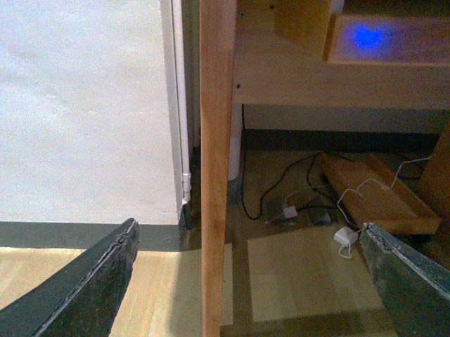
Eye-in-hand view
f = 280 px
<question>How much space is there between your fingertips and the desk leg at [218, 13] (m)? Just the number.</question>
<answer>0.241</answer>
